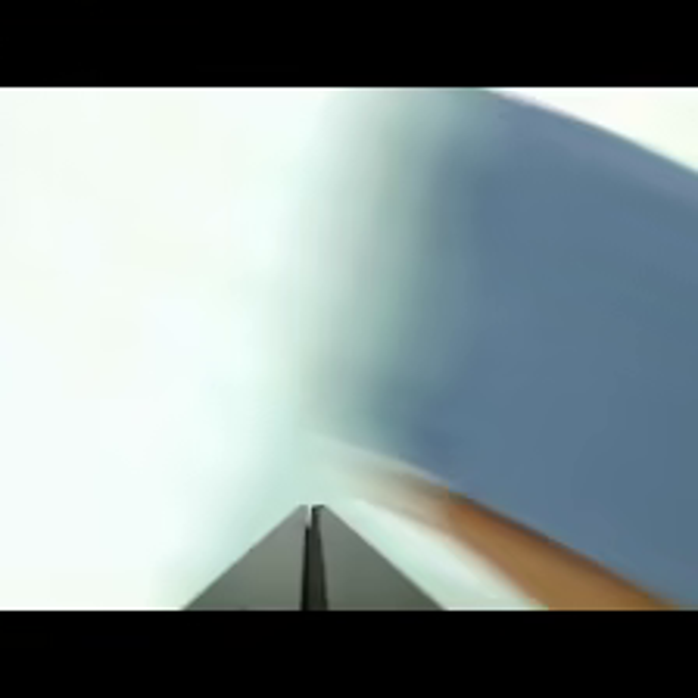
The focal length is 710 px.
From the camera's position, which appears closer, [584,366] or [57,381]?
[584,366]

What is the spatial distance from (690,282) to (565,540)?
6.06 inches

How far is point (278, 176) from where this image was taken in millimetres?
450

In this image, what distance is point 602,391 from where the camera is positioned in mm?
385

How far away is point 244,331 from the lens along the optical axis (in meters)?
0.470

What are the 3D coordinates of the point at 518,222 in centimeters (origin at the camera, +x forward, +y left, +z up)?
(39.0, -11.8, 9.0)

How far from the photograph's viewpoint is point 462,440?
42.3 centimetres

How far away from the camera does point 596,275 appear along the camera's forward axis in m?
0.377

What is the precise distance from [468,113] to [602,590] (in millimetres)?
274

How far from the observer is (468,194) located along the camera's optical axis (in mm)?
400

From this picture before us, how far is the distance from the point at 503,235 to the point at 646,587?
0.206 m

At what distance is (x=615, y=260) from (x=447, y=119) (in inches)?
4.73

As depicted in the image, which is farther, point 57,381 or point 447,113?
point 57,381

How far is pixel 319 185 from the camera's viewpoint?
0.439 metres

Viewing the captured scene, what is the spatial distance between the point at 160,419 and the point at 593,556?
0.302 meters

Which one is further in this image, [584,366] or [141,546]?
[141,546]

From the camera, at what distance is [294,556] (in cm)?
15.8

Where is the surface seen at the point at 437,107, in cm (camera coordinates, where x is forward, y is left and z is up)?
(40.1, -7.6, 15.7)

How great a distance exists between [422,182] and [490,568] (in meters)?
0.231

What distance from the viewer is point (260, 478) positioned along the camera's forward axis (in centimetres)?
49.1

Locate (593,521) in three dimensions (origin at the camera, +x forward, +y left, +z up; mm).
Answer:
(396, -161, -74)
